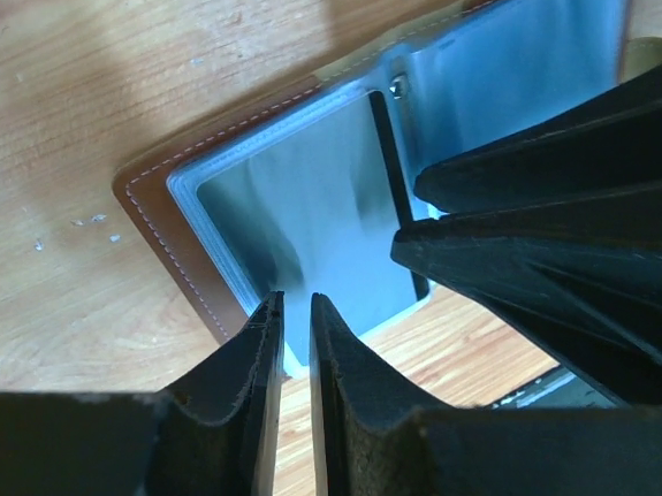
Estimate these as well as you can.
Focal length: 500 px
Query: For my depth test, please say which of point (x=343, y=387) and point (x=0, y=296) is the farther object. Use a full sentence.
Result: Between point (x=343, y=387) and point (x=0, y=296), the greater distance from the camera belongs to point (x=0, y=296).
Query: If you measured straight from point (x=618, y=28) to point (x=97, y=172) with a ruler, what would you get? Use a full sentence.
Result: The distance of point (x=618, y=28) from point (x=97, y=172) is about 16.0 cm.
Query: How far away from the viewer does point (x=450, y=251) sit? Use a full sentence.
Result: Seen from the camera, point (x=450, y=251) lies at a depth of 12.7 cm.
Query: How much extra distance from the camera does point (x=618, y=28) have compared with point (x=268, y=6)? Use a full sentence.
Result: The offset in depth of point (x=618, y=28) relative to point (x=268, y=6) is 4.6 cm.
Query: camera to point (x=489, y=173) distance pls
Use a full sentence.
Result: Relative to the camera, point (x=489, y=173) sits at a depth of 13.8 cm.
